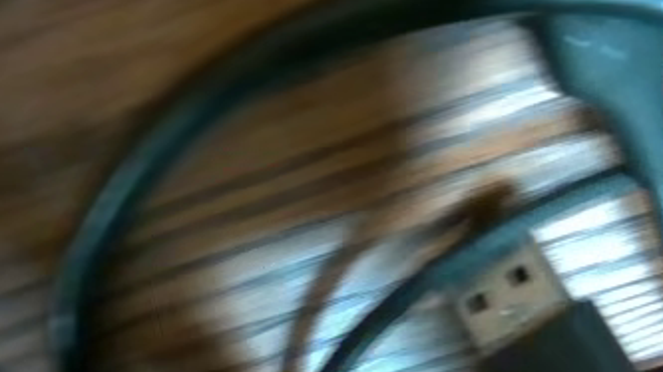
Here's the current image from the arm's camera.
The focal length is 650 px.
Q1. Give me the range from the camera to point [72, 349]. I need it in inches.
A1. roughly 3.2 in

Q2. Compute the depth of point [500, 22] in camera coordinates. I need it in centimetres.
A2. roughly 6.6 cm

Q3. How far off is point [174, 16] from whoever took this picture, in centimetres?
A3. roughly 6.4 cm

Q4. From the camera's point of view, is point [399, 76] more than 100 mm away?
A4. no

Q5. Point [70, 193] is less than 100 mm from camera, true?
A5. yes

